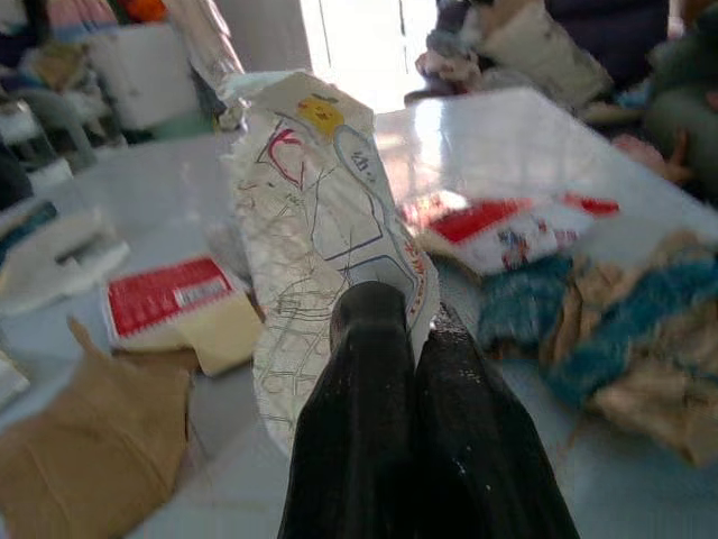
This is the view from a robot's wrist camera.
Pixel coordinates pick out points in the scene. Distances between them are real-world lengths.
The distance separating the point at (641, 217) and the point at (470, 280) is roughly 16.5 centimeters.
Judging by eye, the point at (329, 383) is 6.6 centimeters from the camera.
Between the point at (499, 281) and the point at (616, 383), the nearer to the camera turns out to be the point at (616, 383).
